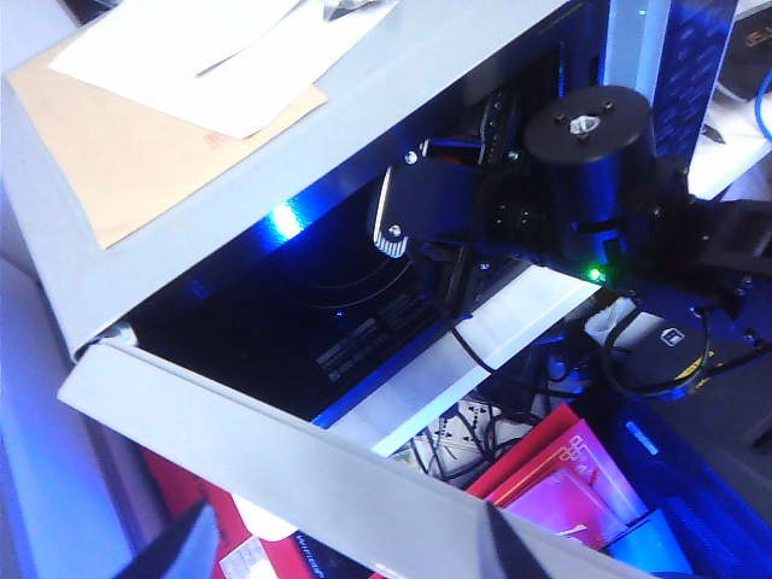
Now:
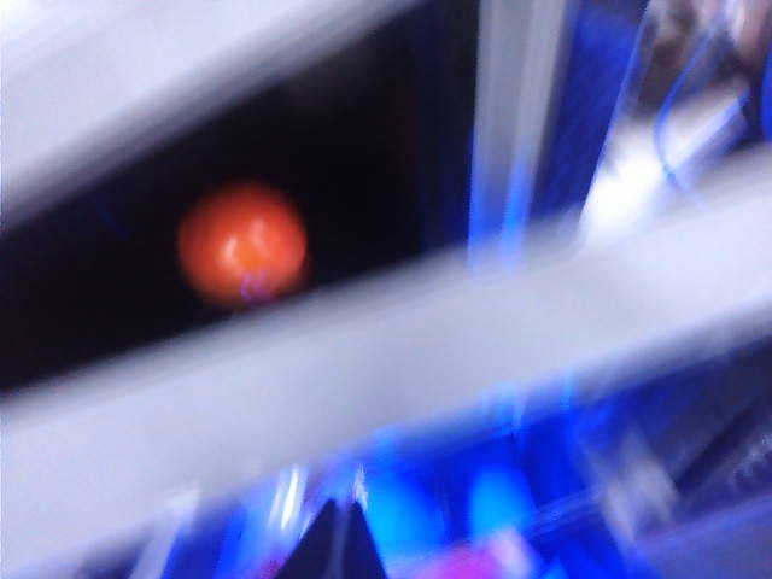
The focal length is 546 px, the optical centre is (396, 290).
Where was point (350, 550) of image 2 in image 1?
on the gripper
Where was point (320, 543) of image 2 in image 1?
on the gripper
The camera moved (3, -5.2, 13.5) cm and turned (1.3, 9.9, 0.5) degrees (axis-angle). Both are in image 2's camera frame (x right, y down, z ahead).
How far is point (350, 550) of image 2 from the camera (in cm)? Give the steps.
In image 1: it moves with the camera, so can't triangulate
Estimated depth ≈ 8.2 cm
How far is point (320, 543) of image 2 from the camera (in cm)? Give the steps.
In image 1: it moves with the camera, so can't triangulate
Estimated depth ≈ 8.2 cm
